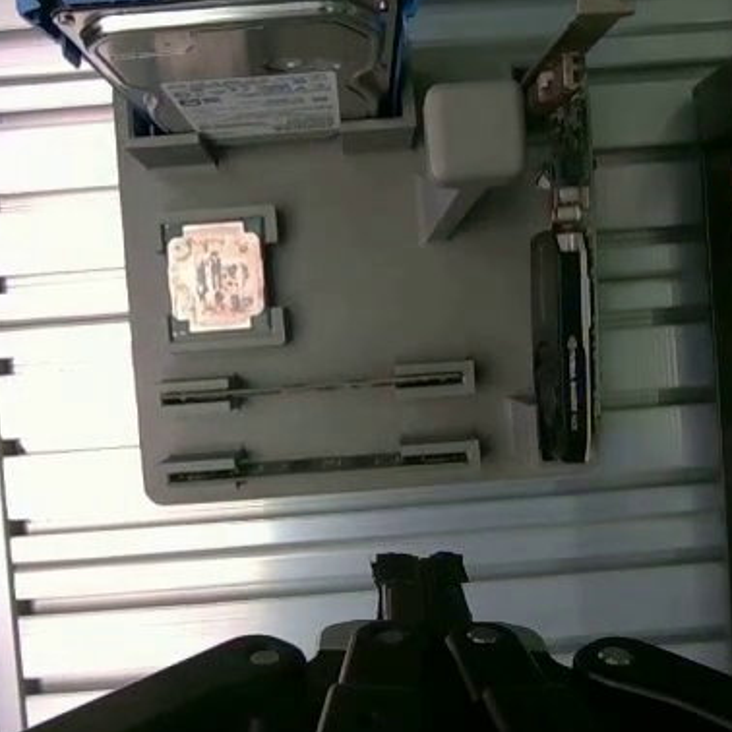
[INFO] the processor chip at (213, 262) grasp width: 44 mm
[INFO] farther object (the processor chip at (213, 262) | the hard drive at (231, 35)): The processor chip
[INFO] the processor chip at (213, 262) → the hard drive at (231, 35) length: 134 mm
